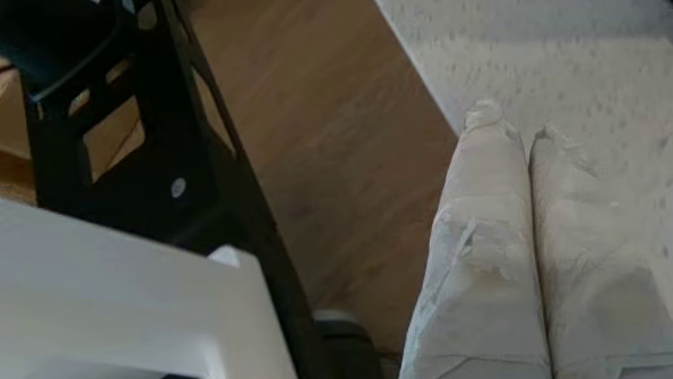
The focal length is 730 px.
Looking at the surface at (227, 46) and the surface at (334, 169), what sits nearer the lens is the surface at (334, 169).
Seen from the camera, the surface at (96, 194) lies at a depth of 506 mm.
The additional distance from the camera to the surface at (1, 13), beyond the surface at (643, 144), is 218 mm.
